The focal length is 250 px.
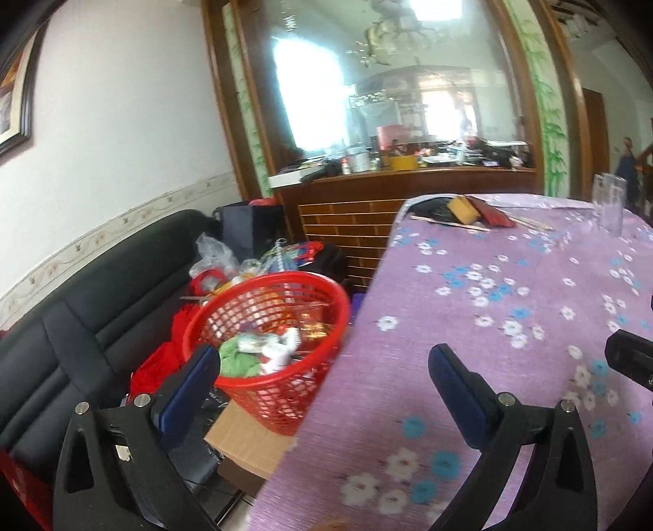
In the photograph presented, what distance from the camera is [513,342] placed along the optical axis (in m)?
0.20

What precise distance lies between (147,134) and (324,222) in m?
1.12

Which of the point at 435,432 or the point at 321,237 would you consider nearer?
the point at 435,432

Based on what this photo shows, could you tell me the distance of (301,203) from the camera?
1.19 m

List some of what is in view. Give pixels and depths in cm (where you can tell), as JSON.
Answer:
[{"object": "black leather sofa", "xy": [82, 311]}, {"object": "brown cardboard box", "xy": [249, 445], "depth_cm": 29.6}, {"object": "red plastic mesh basket", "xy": [269, 355]}]

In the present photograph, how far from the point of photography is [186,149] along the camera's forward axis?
1.20 metres

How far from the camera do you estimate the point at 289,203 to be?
1231 mm

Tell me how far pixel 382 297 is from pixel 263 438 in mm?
272

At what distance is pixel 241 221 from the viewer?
3.520ft

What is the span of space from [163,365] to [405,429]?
889 millimetres

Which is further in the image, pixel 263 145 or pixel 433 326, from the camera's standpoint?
pixel 263 145

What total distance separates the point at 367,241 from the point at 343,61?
89.5cm

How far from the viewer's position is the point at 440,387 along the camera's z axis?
0.09 m

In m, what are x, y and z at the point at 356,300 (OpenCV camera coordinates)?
(0.146, 0.129, 1.166)

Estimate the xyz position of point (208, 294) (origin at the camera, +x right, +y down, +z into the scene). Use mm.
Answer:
(-453, 82, 902)

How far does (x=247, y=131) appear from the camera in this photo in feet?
4.14

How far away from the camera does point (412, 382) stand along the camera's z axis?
0.660 feet

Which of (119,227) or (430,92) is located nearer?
(430,92)
